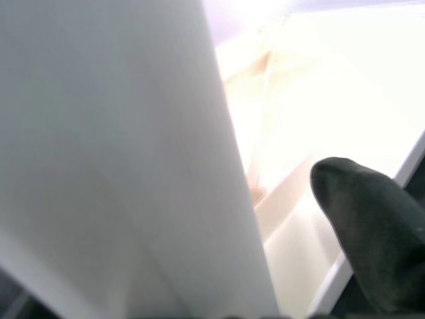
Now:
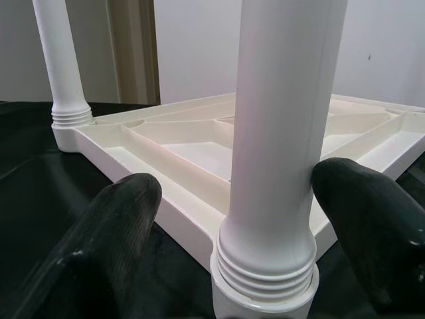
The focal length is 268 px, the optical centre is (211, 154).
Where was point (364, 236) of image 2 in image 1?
on the gripper
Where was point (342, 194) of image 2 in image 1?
on the gripper
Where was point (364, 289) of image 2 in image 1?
on the gripper
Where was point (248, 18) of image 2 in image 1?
out of view
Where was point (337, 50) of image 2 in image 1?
moved
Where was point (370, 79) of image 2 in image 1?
out of view
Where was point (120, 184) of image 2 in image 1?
on the gripper
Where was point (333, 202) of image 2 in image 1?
on the gripper
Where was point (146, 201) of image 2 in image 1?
on the gripper
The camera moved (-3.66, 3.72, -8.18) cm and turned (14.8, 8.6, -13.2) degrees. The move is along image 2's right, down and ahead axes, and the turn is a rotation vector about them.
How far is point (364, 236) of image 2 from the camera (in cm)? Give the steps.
Match in image 1: it moves with the camera, so can't triangulate
Estimated depth ≈ 6.8 cm
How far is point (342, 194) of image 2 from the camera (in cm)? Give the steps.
Match in image 1: it moves with the camera, so can't triangulate
Estimated depth ≈ 7.8 cm
